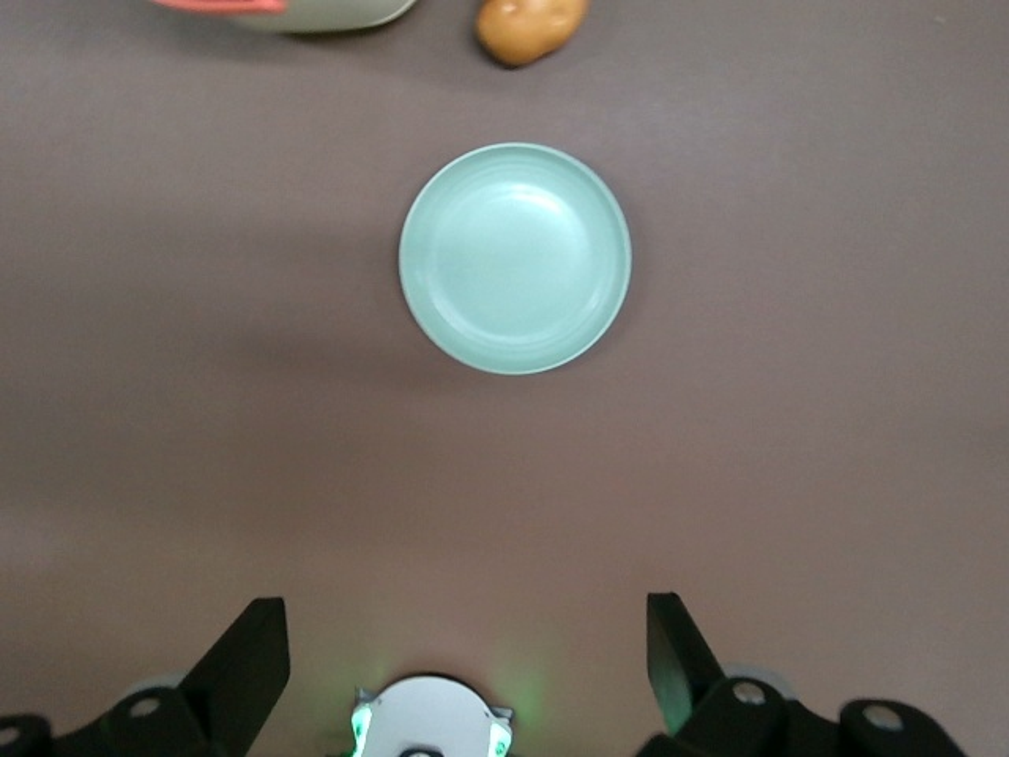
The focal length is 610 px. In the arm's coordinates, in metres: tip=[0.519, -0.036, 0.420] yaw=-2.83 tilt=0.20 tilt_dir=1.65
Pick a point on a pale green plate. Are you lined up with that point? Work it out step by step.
Pale green plate: at (516, 240)
Going straight down, the gripper lands at: (523, 292)
Error right in the image ≈ -0.005 m
Error up in the image ≈ 0.046 m
Image right, in the arm's axes = (cos(yaw), sin(yaw)) = (cos(-2.83), sin(-2.83)) = (-0.952, -0.307)
Image up, in the arm's axes = (-sin(yaw), cos(yaw)) = (0.307, -0.952)
Move = error right × image right + error up × image up = -0.005 × (-0.952, -0.307) + 0.046 × (0.307, -0.952) = (0.019, -0.042) m
Target = tip + move = (0.519, -0.036) + (0.019, -0.042) = (0.538, -0.078) m
Distance to move = √(0.019² + (-0.042)²) = 0.046 m
Lined up (within 0.02 m)? 0.046 ≥ 0.02, so no
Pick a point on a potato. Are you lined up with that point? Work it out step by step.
Potato: at (521, 32)
Going straight down, the gripper lands at: (523, 292)
Error right in the image ≈ 0.002 m
Error up in the image ≈ 0.201 m
Image right, in the arm's axes = (cos(yaw), sin(yaw)) = (cos(-2.83), sin(-2.83)) = (-0.952, -0.307)
Image up, in the arm's axes = (-sin(yaw), cos(yaw)) = (0.307, -0.952)
Move = error right × image right + error up × image up = 0.002 × (-0.952, -0.307) + 0.201 × (0.307, -0.952) = (0.060, -0.192) m
Target = tip + move = (0.519, -0.036) + (0.060, -0.192) = (0.579, -0.228) m
Distance to move = √(0.060² + (-0.192)²) = 0.201 m
Lined up (within 0.02 m)? 0.201 ≥ 0.02, so no
